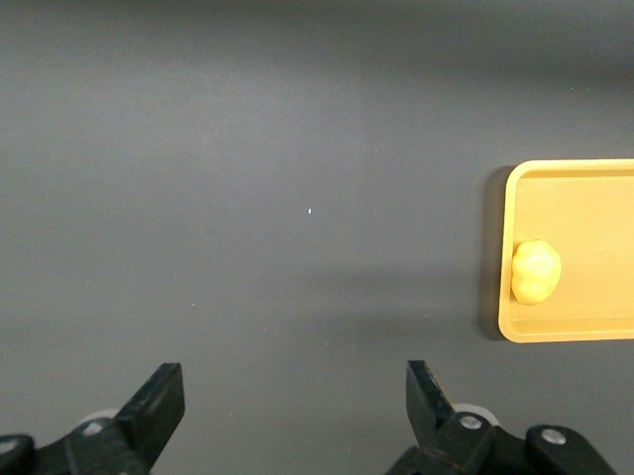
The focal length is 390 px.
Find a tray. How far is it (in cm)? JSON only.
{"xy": [594, 327], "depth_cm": 57.4}
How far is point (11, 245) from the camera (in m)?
0.540
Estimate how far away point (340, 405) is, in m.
0.598
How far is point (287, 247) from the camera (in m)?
0.556
